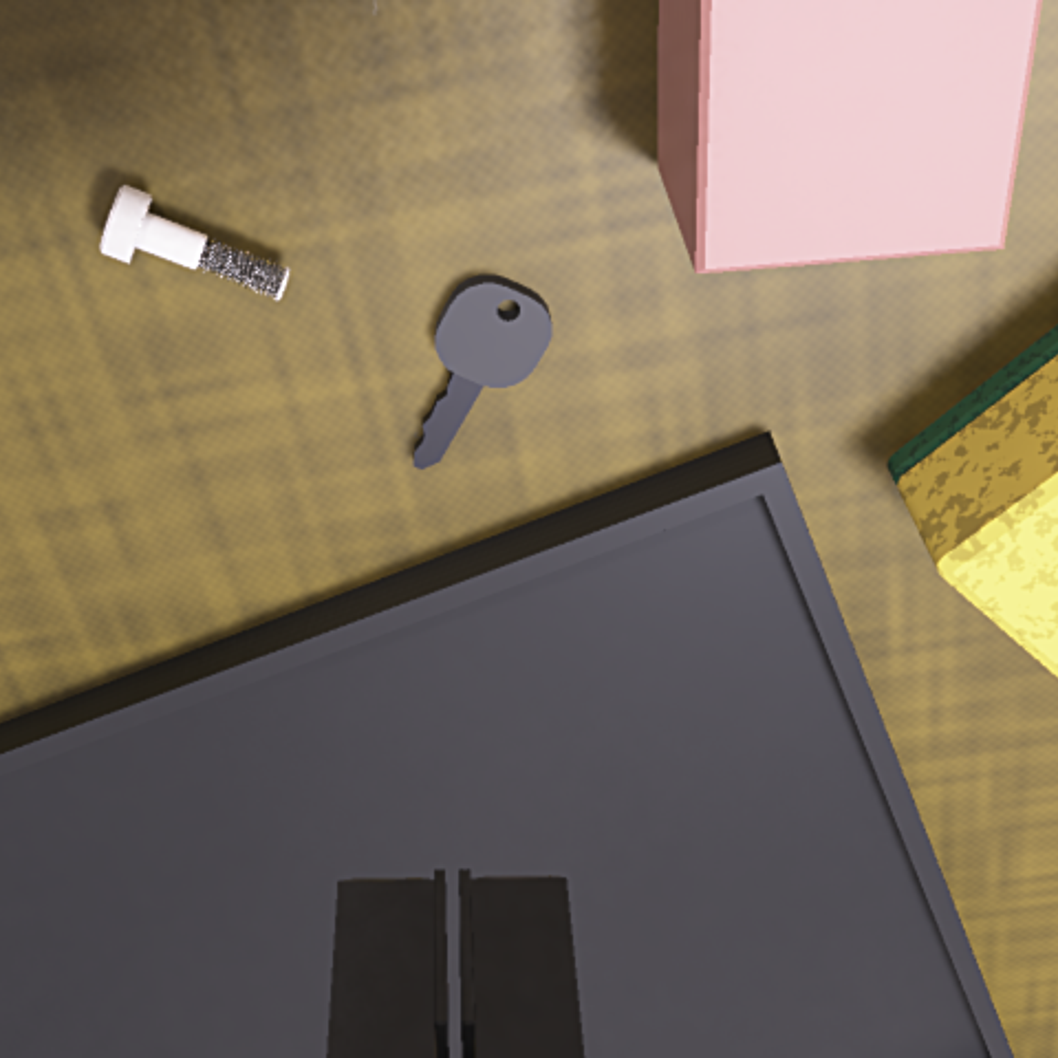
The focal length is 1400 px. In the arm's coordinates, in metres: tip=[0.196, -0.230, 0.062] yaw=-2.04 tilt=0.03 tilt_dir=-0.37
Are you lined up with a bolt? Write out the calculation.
Bolt: pixel (181, 245)
Spot straight below the gripper: (443, 255)
Gap right in the image ~ -0.042 m
Gap up in the image ~ 0.007 m
Image right, in the arm's axes = (cos(yaw), sin(yaw)) = (cos(-2.04), sin(-2.04)) = (-0.452, -0.892)
Image up, in the arm's axes = (-sin(yaw), cos(yaw)) = (0.892, -0.452)
Move = gap right * image right + gap up * image up = -0.042 * (-0.452, -0.892) + 0.007 * (0.892, -0.452) = (0.025, 0.034) m
Goal = tip + move = (0.196, -0.230) + (0.025, 0.034) = (0.221, -0.196) m
Length of the move = sqrt(0.025**2 + 0.034**2) = 0.042 m
Lined up (within 0.02 m)? 0.042 >= 0.02, so no
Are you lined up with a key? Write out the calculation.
Key: pixel (481, 353)
Spot straight below the gripper: (443, 255)
Gap right in the image ~ 0.006 m
Gap up in the image ~ -0.016 m
Image right, in the arm's axes = (cos(yaw), sin(yaw)) = (cos(-2.04), sin(-2.04)) = (-0.452, -0.892)
Image up, in the arm's axes = (-sin(yaw), cos(yaw)) = (0.892, -0.452)
Move = gap right * image right + gap up * image up = 0.006 * (-0.452, -0.892) + (-0.016) * (0.892, -0.452) = (-0.017, 0.002) m
Goal = tip + move = (0.196, -0.230) + (-0.017, 0.002) = (0.179, -0.228) m
Length of the move = sqrt((-0.017)**2 + 0.002**2) = 0.017 m
Lined up (within 0.02 m)? 0.017 < 0.02, so yes
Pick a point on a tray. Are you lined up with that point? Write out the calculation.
Tray: pixel (369, 746)
Spot straight below the gripper: (443, 255)
Gap right in the image ~ -0.018 m
Gap up in the image ~ -0.109 m
Image right, in the arm's axes = (cos(yaw), sin(yaw)) = (cos(-2.04), sin(-2.04)) = (-0.452, -0.892)
Image up, in the arm's axes = (-sin(yaw), cos(yaw)) = (0.892, -0.452)
Move = gap right * image right + gap up * image up = -0.018 * (-0.452, -0.892) + (-0.109) * (0.892, -0.452) = (-0.089, 0.065) m
Goal = tip + move = (0.196, -0.230) + (-0.089, 0.065) = (0.107, -0.165) m
Length of the move = sqrt((-0.089)**2 + 0.065**2) = 0.110 m
Lined up (within 0.02 m)? 0.110 >= 0.02, so no
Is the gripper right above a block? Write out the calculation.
Block: pixel (840, 126)
Spot straight below the gripper: (443, 255)
Gap right in the image ~ 0.051 m
Gap up in the image ~ 0.036 m
Image right, in the arm's axes = (cos(yaw), sin(yaw)) = (cos(-2.04), sin(-2.04)) = (-0.452, -0.892)
Image up, in the arm's axes = (-sin(yaw), cos(yaw)) = (0.892, -0.452)
Move = gap right * image right + gap up * image up = 0.051 * (-0.452, -0.892) + 0.036 * (0.892, -0.452) = (0.009, -0.062) m
Goal = tip + move = (0.196, -0.230) + (0.009, -0.062) = (0.205, -0.292) m
Length of the move = sqrt(0.009**2 + (-0.062)**2) = 0.063 m
Lined up (within 0.02 m)? 0.063 >= 0.02, so no
